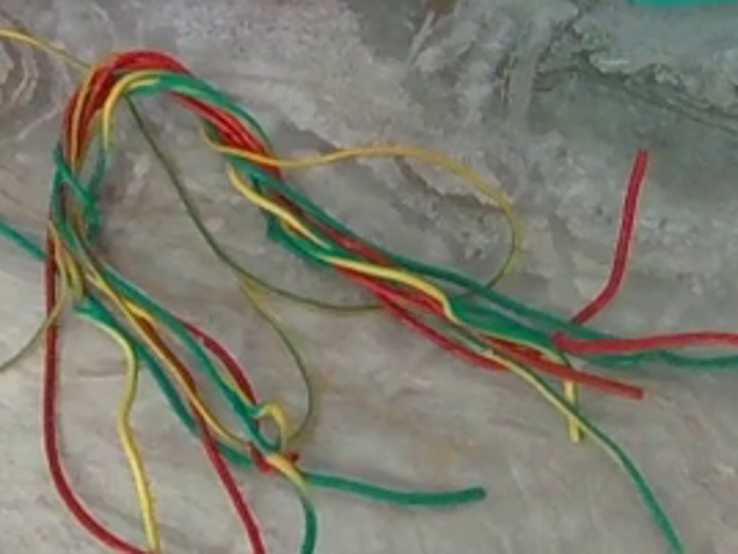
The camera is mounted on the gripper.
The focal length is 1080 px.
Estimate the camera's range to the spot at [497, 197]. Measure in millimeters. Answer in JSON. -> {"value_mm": 346}
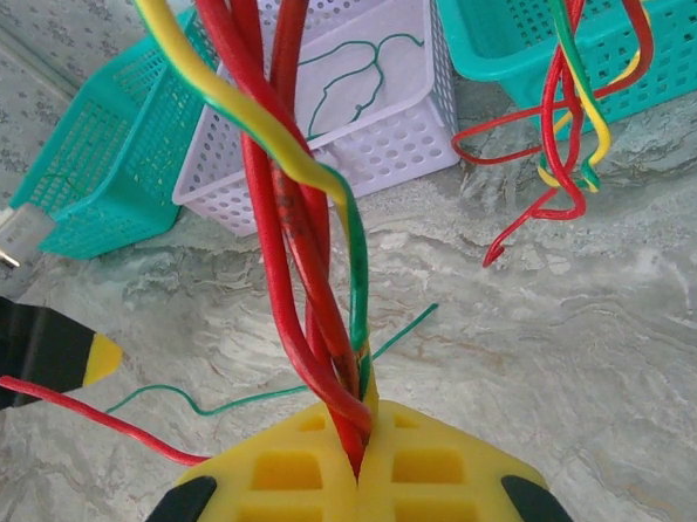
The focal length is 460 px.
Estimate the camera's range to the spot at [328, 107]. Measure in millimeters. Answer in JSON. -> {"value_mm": 503}
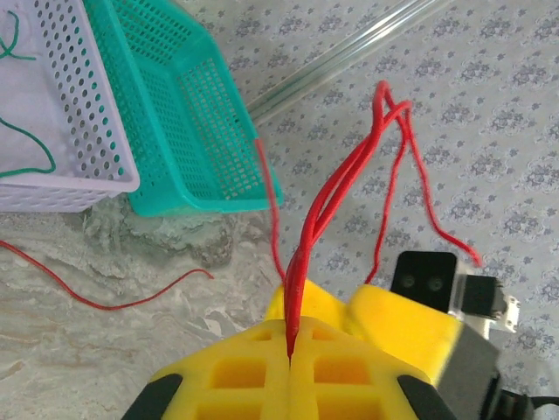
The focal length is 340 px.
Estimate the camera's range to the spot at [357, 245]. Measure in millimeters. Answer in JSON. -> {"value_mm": 695}
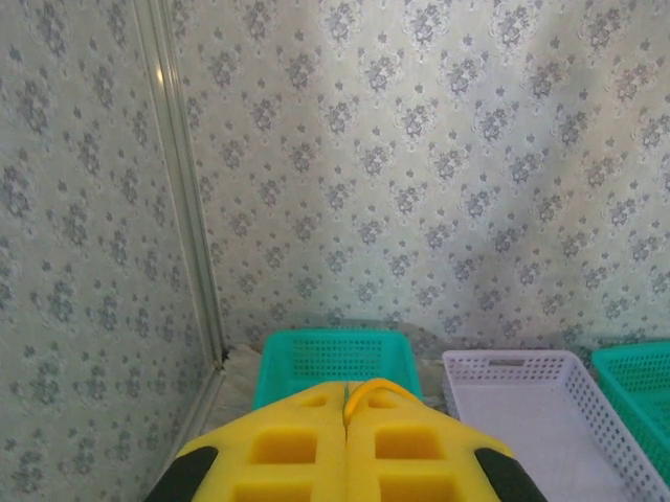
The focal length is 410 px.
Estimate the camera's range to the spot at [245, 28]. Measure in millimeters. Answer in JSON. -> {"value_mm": 572}
